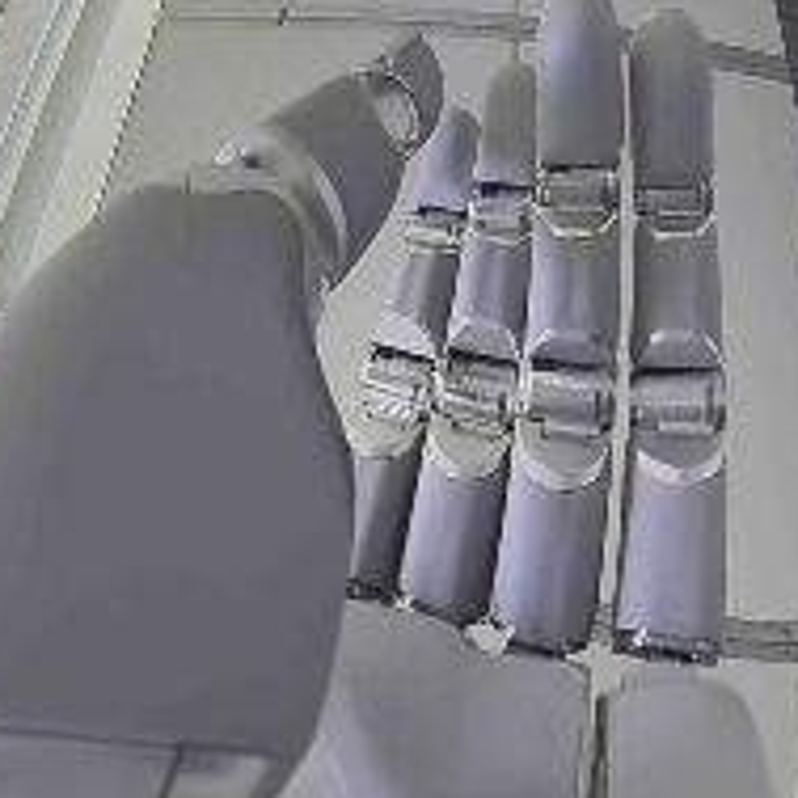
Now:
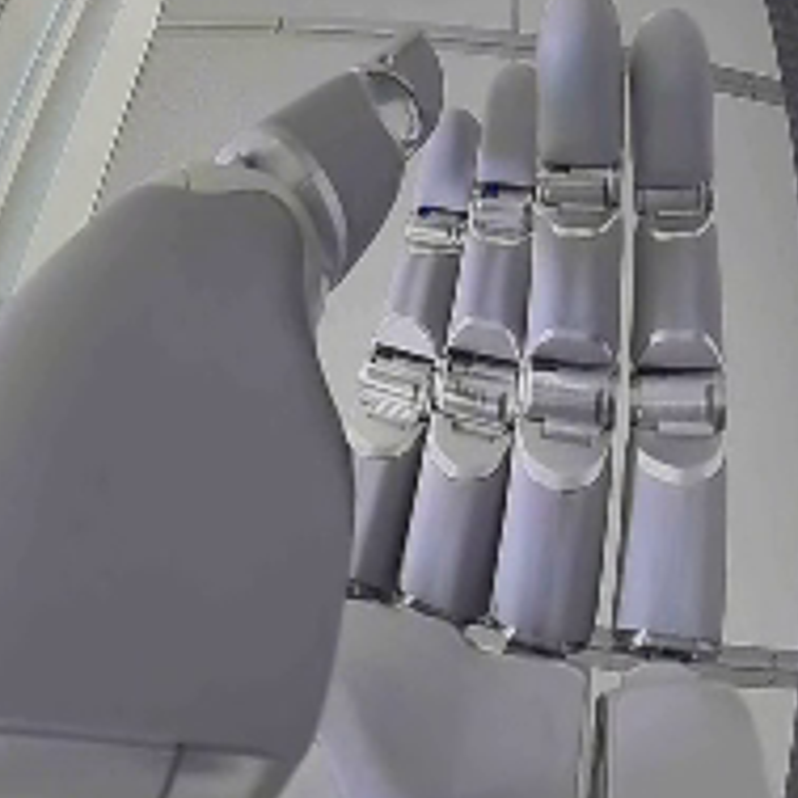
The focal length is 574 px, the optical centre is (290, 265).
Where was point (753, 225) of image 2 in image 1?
[756, 201]
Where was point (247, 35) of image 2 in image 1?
[249, 26]
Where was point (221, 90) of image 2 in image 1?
[225, 81]
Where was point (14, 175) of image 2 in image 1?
[19, 173]
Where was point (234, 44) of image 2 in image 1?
[236, 35]
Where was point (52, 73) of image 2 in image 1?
[55, 71]
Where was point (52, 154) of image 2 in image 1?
[56, 151]
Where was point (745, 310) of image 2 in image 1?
[751, 285]
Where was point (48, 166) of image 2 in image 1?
[52, 164]
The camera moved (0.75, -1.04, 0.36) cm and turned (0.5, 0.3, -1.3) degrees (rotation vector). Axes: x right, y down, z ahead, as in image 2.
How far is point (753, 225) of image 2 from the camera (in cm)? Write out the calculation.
In image 1: (756, 201)
Lens distortion: too large to triangulate
Estimated depth ≈ 87.5 cm
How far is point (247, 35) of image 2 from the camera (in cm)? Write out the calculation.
In image 1: (249, 26)
Lens distortion: too large to triangulate
Estimated depth ≈ 127.1 cm
